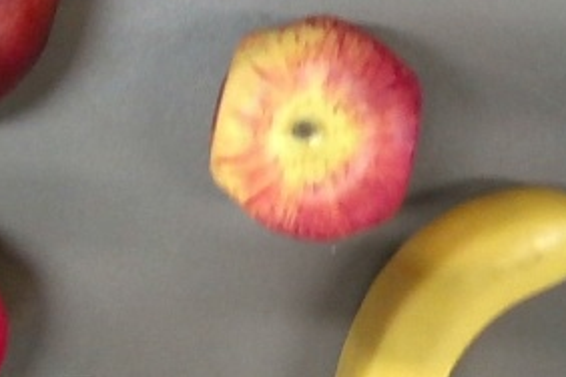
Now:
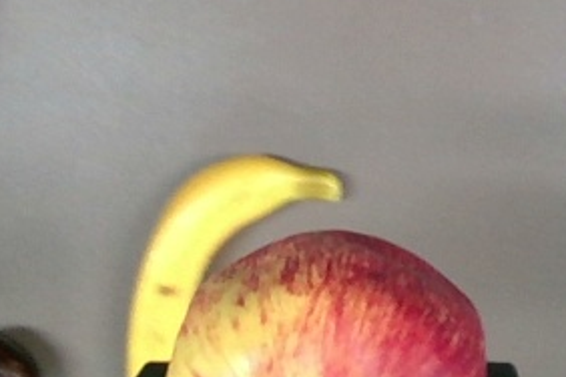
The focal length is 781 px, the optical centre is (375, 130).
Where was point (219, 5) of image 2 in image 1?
out of view
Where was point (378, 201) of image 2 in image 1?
out of view
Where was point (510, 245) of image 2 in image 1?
out of view
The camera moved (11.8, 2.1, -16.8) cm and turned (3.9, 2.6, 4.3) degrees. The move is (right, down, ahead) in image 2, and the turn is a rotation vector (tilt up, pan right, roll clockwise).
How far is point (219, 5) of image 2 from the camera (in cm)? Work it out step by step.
In image 1: out of view, so can't triangulate
Estimated depth ~ 45.7 cm
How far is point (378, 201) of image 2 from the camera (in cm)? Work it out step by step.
In image 1: out of view, so can't triangulate
Estimated depth ~ 46.8 cm
